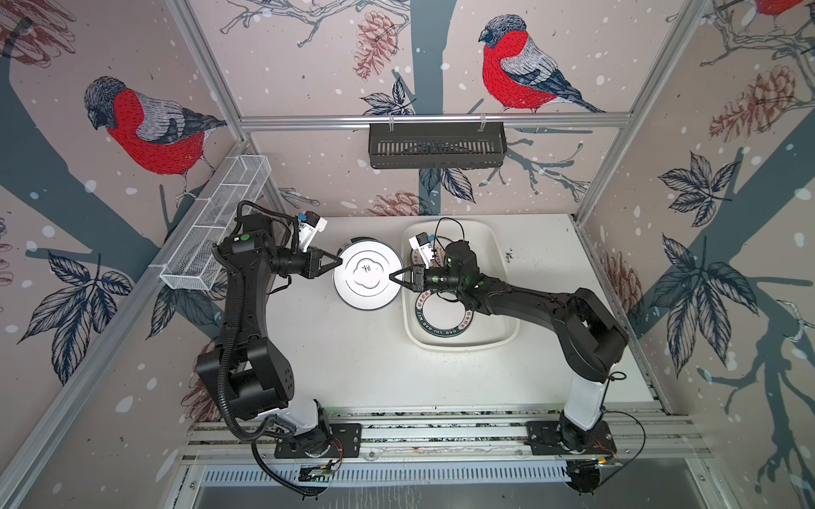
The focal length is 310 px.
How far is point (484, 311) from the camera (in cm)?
67.9
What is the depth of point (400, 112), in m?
0.96
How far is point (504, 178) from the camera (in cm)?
115.4
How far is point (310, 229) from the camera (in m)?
0.70
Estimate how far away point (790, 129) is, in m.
0.53
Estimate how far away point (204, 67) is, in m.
0.81
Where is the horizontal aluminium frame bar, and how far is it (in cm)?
(248, 122), 94.1 cm
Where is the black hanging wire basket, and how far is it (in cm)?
(391, 147), 95.5 cm
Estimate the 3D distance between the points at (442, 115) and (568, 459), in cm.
96.9
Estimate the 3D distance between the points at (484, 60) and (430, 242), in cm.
53.1
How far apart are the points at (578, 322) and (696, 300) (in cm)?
46.8
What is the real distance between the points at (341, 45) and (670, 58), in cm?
85.8
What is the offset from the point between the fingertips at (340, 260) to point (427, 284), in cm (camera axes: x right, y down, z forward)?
21.6, 5.9, -1.3
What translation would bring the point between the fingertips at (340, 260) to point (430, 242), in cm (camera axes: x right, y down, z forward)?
22.4, -4.6, 0.7
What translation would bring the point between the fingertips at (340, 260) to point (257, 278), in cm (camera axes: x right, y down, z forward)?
-7.9, 1.8, -24.8
